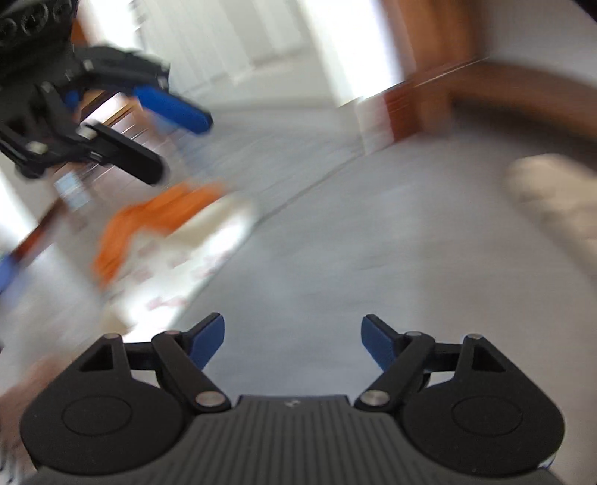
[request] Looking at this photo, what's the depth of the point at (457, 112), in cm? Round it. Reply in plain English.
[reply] In camera coordinates, the point at (457, 112) has a depth of 40 cm.
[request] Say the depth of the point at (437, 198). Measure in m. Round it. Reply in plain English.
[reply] The range from the camera to the point at (437, 198) is 0.27 m.
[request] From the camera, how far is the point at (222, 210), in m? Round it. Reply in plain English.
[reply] The depth of the point at (222, 210) is 0.40 m.
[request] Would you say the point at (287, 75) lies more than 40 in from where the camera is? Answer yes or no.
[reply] No
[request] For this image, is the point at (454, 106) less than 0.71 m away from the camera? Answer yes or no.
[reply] Yes
